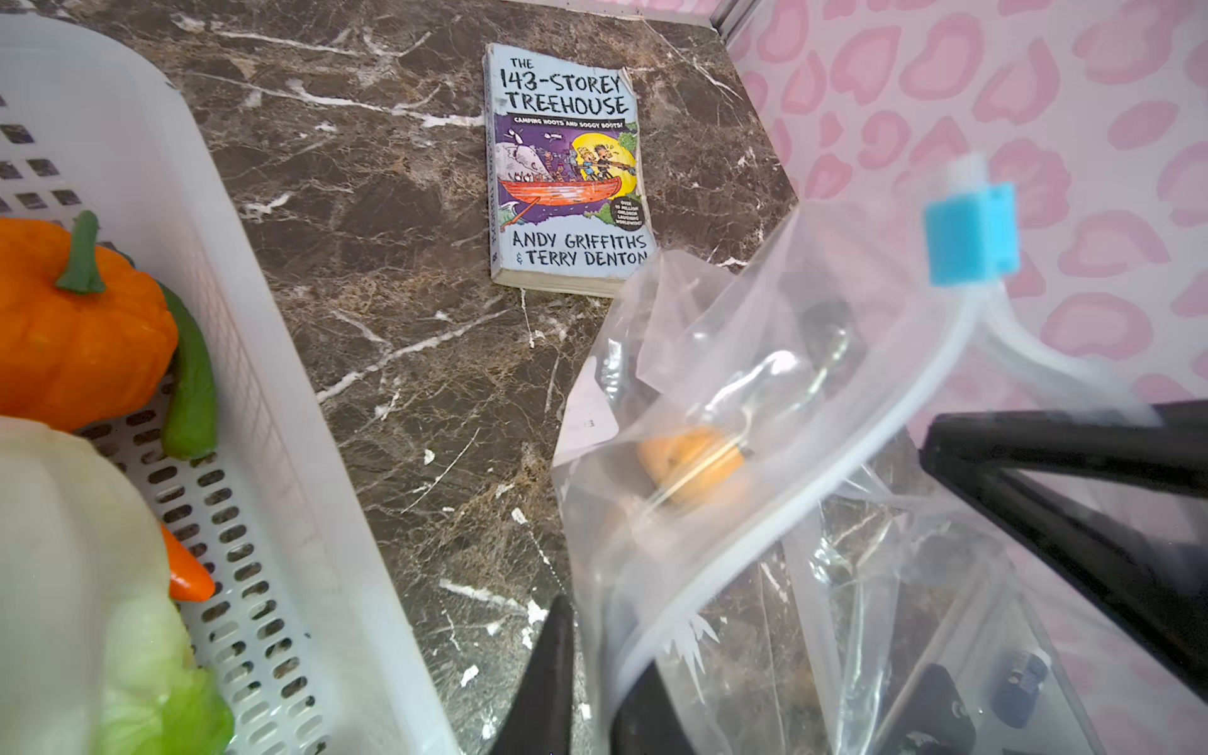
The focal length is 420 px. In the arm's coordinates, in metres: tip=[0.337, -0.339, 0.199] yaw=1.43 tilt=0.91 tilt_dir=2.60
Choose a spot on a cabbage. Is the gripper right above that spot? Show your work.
Cabbage: at (107, 687)
Where the gripper would land: (443, 572)
Gap right in the picture ≈ -0.109 m
Gap up in the picture ≈ -0.023 m
Picture right, in the arm's axes = (cos(yaw), sin(yaw)) = (cos(1.43), sin(1.43)) = (0.140, 0.990)
Picture up, in the arm's axes = (-sin(yaw), cos(yaw)) = (-0.990, 0.140)
Move = gap right * picture right + gap up * picture up = -0.109 * (0.140, 0.990) + (-0.023) * (-0.990, 0.140) = (0.008, -0.111) m
New position = tip + move = (0.337, -0.339) + (0.008, -0.111) = (0.345, -0.450) m
Distance to move = sqrt(0.008^2 + (-0.111)^2) = 0.111 m
Lined up (within 0.02 m)? 0.111 >= 0.02, so no
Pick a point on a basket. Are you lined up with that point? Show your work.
Basket: at (304, 640)
Where the gripper would land: (443, 572)
Gap right in the picture ≈ -0.066 m
Gap up in the picture ≈ -0.028 m
Picture right, in the arm's axes = (cos(yaw), sin(yaw)) = (cos(1.43), sin(1.43)) = (0.140, 0.990)
Picture up, in the arm's axes = (-sin(yaw), cos(yaw)) = (-0.990, 0.140)
Move = gap right * picture right + gap up * picture up = -0.066 * (0.140, 0.990) + (-0.028) * (-0.990, 0.140) = (0.018, -0.069) m
New position = tip + move = (0.337, -0.339) + (0.018, -0.069) = (0.355, -0.408) m
Distance to move = sqrt(0.018^2 + (-0.069)^2) = 0.071 m
Lined up (within 0.02 m)? 0.071 >= 0.02, so no
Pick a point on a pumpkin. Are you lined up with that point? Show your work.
Pumpkin: at (107, 323)
Where the gripper would land: (443, 572)
Gap right in the picture ≈ -0.146 m
Gap up in the picture ≈ 0.091 m
Picture right, in the arm's axes = (cos(yaw), sin(yaw)) = (cos(1.43), sin(1.43)) = (0.140, 0.990)
Picture up, in the arm's axes = (-sin(yaw), cos(yaw)) = (-0.990, 0.140)
Move = gap right * picture right + gap up * picture up = -0.146 * (0.140, 0.990) + 0.091 * (-0.990, 0.140) = (-0.111, -0.132) m
New position = tip + move = (0.337, -0.339) + (-0.111, -0.132) = (0.226, -0.471) m
Distance to move = sqrt((-0.111)^2 + (-0.132)^2) = 0.172 m
Lined up (within 0.02 m)? 0.172 >= 0.02, so no
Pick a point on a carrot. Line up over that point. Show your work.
Carrot: at (190, 586)
Where the gripper would land: (443, 572)
Gap right in the picture ≈ -0.110 m
Gap up in the picture ≈ 0.000 m
Picture right, in the arm's axes = (cos(yaw), sin(yaw)) = (cos(1.43), sin(1.43)) = (0.140, 0.990)
Picture up, in the arm's axes = (-sin(yaw), cos(yaw)) = (-0.990, 0.140)
Move = gap right * picture right + gap up * picture up = -0.110 * (0.140, 0.990) + 0.000 * (-0.990, 0.140) = (-0.015, -0.109) m
New position = tip + move = (0.337, -0.339) + (-0.015, -0.109) = (0.322, -0.448) m
Distance to move = sqrt((-0.015)^2 + (-0.109)^2) = 0.110 m
Lined up before the move (within 0.02 m)? 0.110 >= 0.02, so no
